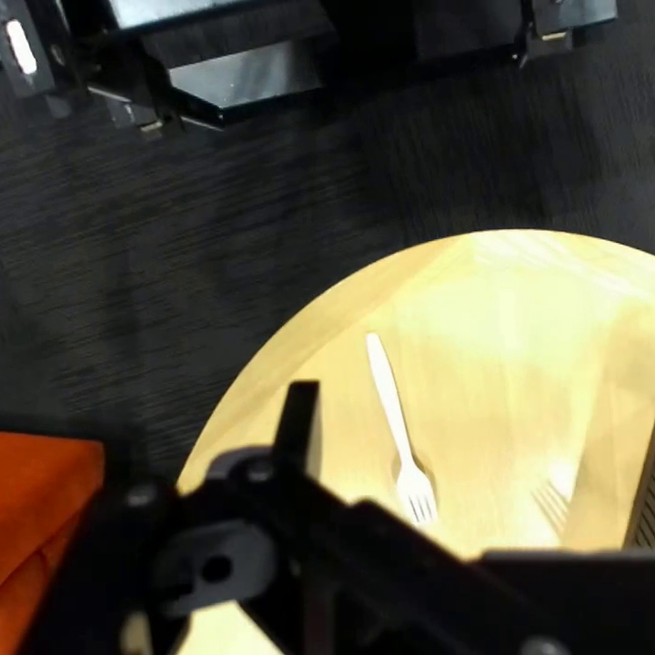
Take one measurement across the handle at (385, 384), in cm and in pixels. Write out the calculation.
Real size ~ 10.8 cm
Opposite edges: (371, 332), (407, 464)
Apparent size = sqrt((407 - 371)**2 + (464 - 332)**2) = 137 px
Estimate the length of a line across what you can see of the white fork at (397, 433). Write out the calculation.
Real size ~ 16.1 cm
Opposite edges: (367, 335), (425, 524)
Apparent size = sqrt((425 - 367)**2 + (524 - 335)**2) = 198 px
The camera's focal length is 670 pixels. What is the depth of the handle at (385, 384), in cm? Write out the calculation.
Depth = focal length * real size / apparent size = 670 * 10.8 / 137 = 52.8 cm
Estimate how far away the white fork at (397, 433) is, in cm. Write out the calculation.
Depth = focal length * real size / apparent size = 670 * 16.1 / 198 = 54.5 cm
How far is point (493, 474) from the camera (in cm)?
52.7
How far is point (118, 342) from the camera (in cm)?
111.9
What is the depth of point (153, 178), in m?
1.066
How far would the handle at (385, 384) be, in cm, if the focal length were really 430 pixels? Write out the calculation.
Depth = focal length * real size / apparent size = 430 * 10.8 / 137 = 33.9 cm
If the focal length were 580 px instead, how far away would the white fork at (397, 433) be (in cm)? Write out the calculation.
Depth = focal length * real size / apparent size = 580 * 16.1 / 198 = 47.2 cm
